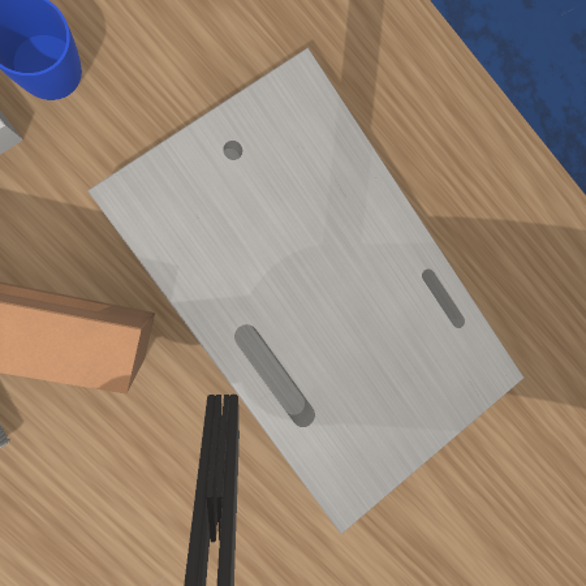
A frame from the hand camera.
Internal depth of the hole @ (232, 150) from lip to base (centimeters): 1.2
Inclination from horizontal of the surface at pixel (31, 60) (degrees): 0
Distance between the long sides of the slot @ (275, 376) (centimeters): 1.0
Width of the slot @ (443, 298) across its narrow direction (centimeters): 0.6
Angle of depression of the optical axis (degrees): 77
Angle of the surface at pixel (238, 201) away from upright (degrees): 90
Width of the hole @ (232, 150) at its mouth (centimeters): 0.8
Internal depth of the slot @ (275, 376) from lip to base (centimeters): 1.7
